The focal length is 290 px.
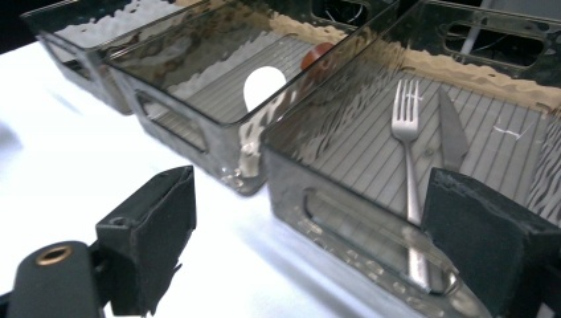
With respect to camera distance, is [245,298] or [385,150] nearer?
[245,298]

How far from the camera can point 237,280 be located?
0.187 metres

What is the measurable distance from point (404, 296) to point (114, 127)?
0.301 metres

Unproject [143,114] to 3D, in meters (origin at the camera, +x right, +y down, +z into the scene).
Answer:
(-0.122, -0.040, 0.256)

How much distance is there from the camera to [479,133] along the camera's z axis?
26.1 centimetres

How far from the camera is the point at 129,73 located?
0.727 feet

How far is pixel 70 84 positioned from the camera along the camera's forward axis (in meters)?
0.363

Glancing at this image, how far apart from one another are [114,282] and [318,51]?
1.060 ft

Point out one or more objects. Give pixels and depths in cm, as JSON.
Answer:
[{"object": "knife", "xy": [453, 130], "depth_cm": 26.3}, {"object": "fork", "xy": [404, 119], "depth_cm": 27.3}]

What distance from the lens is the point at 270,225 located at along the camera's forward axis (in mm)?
212

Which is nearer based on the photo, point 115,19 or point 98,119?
point 98,119

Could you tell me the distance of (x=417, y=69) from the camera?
0.328m

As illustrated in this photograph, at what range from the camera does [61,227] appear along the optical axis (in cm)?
22.2

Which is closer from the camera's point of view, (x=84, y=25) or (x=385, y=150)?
(x=385, y=150)

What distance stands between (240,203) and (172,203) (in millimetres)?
152

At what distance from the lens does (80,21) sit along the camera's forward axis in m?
0.366

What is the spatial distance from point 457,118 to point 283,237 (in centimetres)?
20.3

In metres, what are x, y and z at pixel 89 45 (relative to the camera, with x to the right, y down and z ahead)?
(-0.257, -0.152, 0.384)
